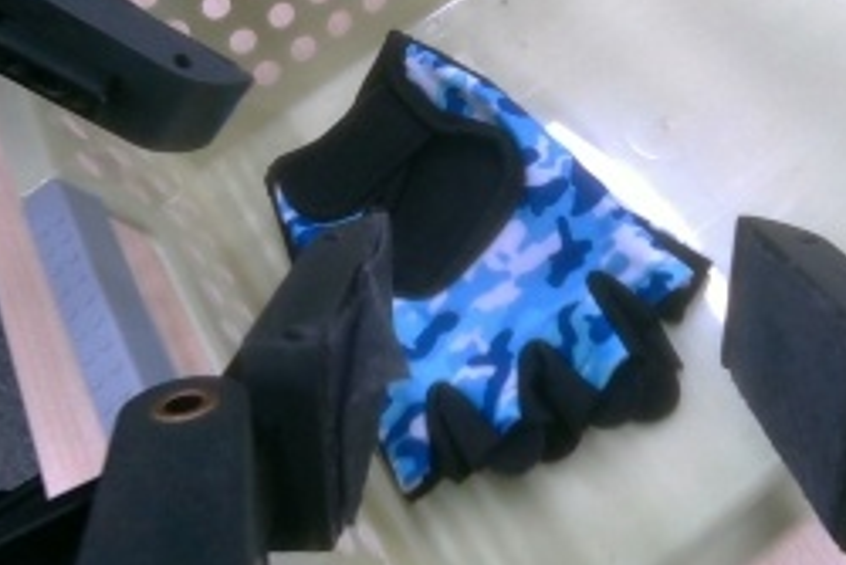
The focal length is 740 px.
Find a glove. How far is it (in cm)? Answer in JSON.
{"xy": [539, 279], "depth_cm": 19.1}
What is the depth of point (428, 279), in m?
0.196
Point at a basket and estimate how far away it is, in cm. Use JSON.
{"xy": [840, 21], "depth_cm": 23.1}
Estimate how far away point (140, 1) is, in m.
0.209
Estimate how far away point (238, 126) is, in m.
0.256
